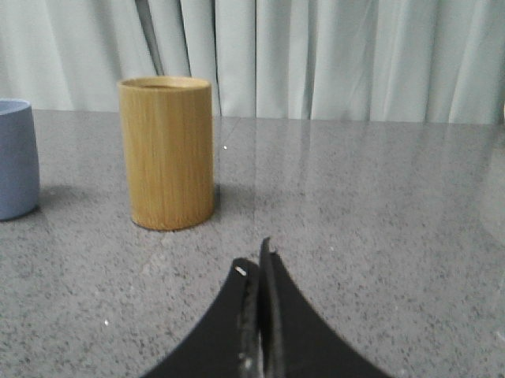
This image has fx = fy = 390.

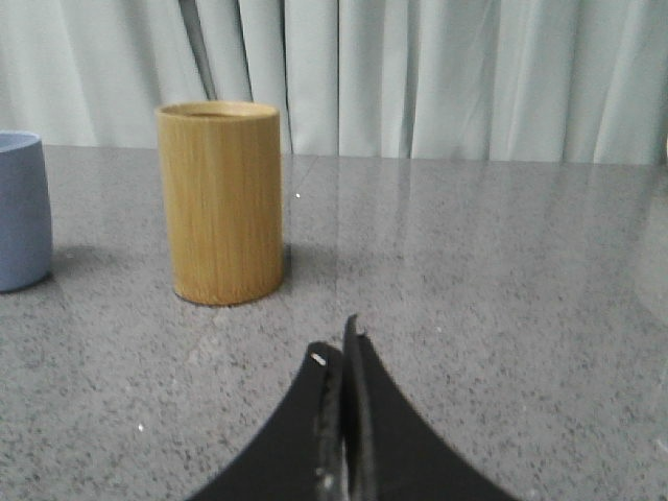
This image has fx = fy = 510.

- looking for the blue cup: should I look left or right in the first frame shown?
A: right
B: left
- B
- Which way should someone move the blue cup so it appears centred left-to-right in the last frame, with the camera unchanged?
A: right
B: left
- A
